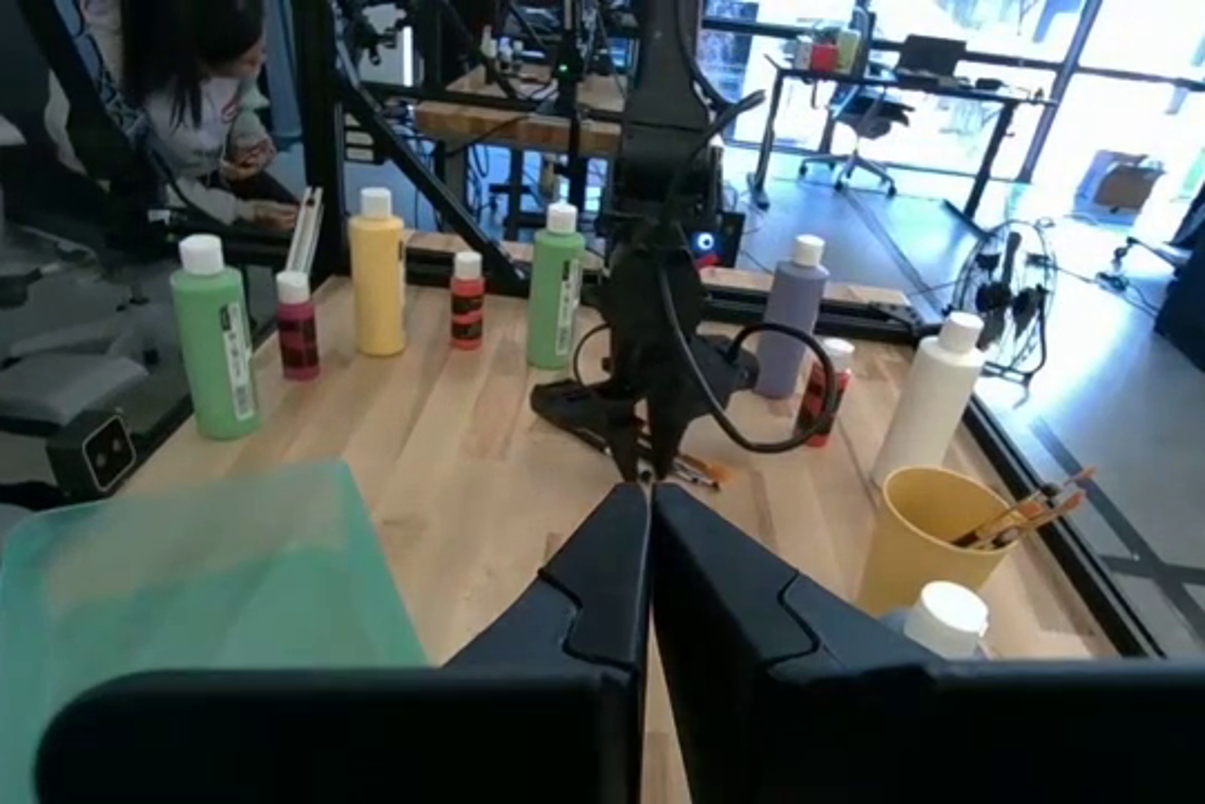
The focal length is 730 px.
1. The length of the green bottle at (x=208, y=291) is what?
The span of the green bottle at (x=208, y=291) along its longest direction is 0.163 m.
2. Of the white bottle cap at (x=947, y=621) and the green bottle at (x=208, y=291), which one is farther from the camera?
For the green bottle at (x=208, y=291) versus the white bottle cap at (x=947, y=621), the deeper object is the green bottle.
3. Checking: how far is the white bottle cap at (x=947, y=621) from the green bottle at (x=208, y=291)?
From the white bottle cap at (x=947, y=621) to the green bottle at (x=208, y=291) it is 0.518 m.
